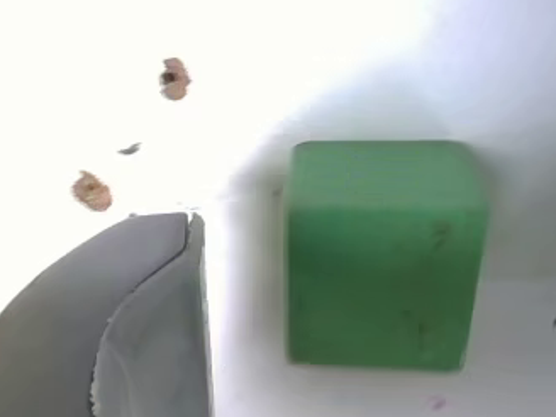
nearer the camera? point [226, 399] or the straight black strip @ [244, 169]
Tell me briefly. I don't see the straight black strip anywhere in the frame.
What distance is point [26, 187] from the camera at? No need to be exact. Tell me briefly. The distance from the camera to point [26, 187] is 181 mm.
